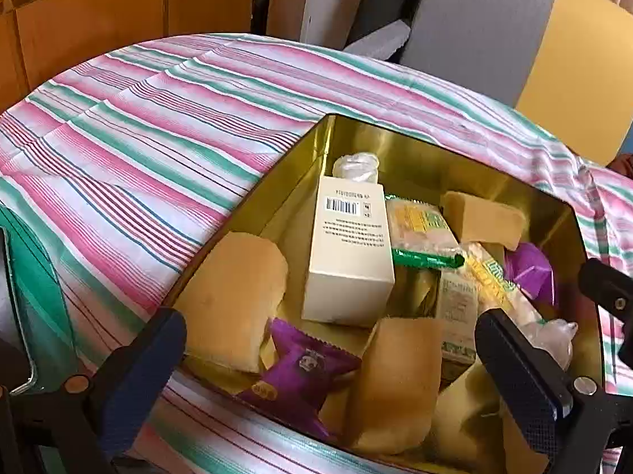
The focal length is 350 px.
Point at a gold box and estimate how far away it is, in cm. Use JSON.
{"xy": [415, 168], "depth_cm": 34.6}
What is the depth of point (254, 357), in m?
0.166
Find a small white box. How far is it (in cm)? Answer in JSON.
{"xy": [352, 270], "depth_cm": 19.5}
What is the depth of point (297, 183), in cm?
32.4
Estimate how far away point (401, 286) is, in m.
0.261
